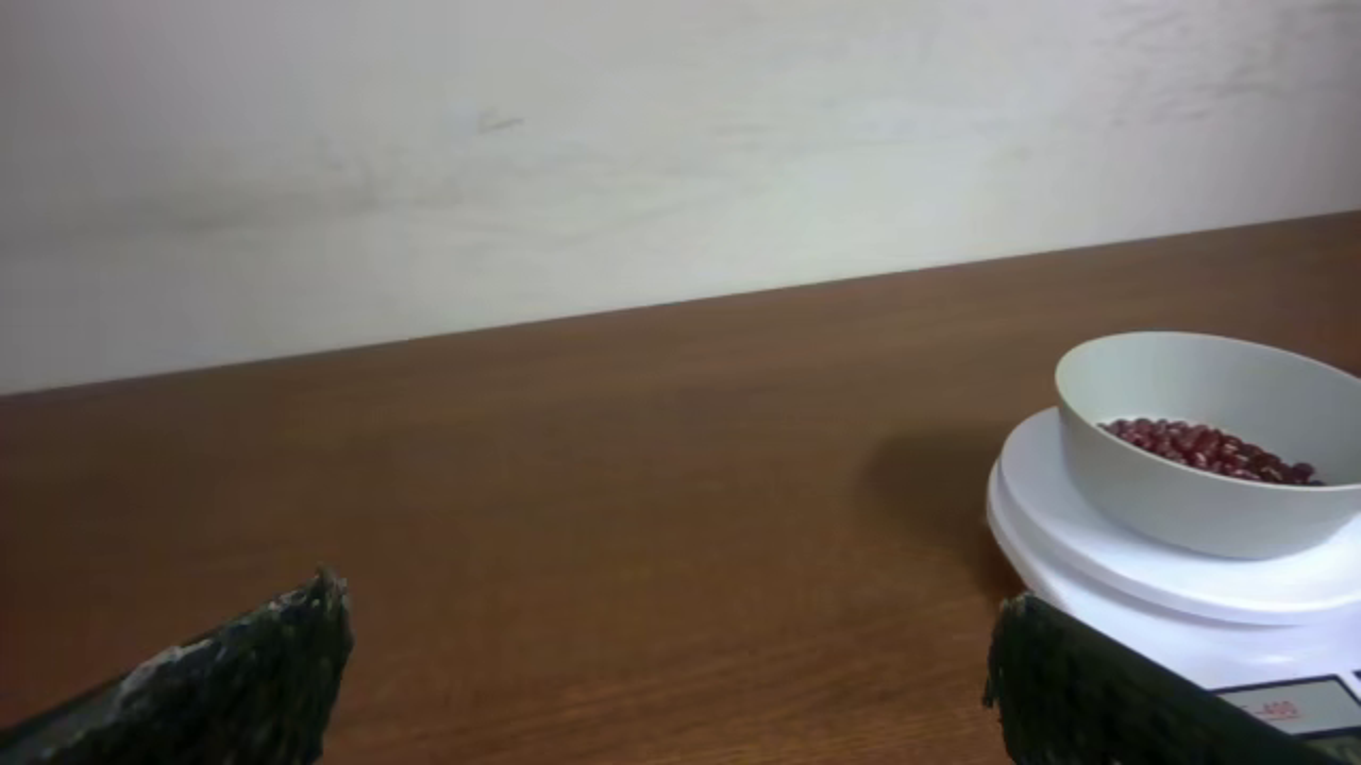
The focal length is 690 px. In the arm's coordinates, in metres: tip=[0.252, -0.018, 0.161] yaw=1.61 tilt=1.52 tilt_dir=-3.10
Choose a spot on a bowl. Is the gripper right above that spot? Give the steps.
Bowl: pixel (1236, 385)
Spot straight below the gripper: below the image
Offset right in the image ≈ 0.251 m
Offset up in the image ≈ 0.213 m
Image right, in the arm's axes = (cos(yaw), sin(yaw)) = (cos(1.61), sin(1.61)) = (-0.039, 0.999)
Image up, in the arm's axes = (-sin(yaw), cos(yaw)) = (-0.999, -0.039)
Move = offset right · image right + offset up · image up = 0.251 · (-0.039, 0.999) + 0.213 · (-0.999, -0.039) = (-0.223, 0.242) m
Goal = tip + move = (0.252, -0.018) + (-0.223, 0.242) = (0.029, 0.224) m
Length of the move = √((-0.223)² + 0.242²) = 0.329 m
Lined up (within 0.02 m)? 0.329 ≥ 0.02, so no
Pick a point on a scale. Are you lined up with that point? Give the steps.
Scale: pixel (1245, 623)
Spot straight below the gripper: below the image
Offset right in the image ≈ 0.198 m
Offset up in the image ≈ 0.113 m
Image right, in the arm's axes = (cos(yaw), sin(yaw)) = (cos(1.61), sin(1.61)) = (-0.039, 0.999)
Image up, in the arm's axes = (-sin(yaw), cos(yaw)) = (-0.999, -0.039)
Move = offset right · image right + offset up · image up = 0.198 · (-0.039, 0.999) + 0.113 · (-0.999, -0.039) = (-0.121, 0.193) m
Goal = tip + move = (0.252, -0.018) + (-0.121, 0.193) = (0.131, 0.175) m
Length of the move = √((-0.121)² + 0.193²) = 0.228 m
Lined up (within 0.02 m)? 0.228 ≥ 0.02, so no
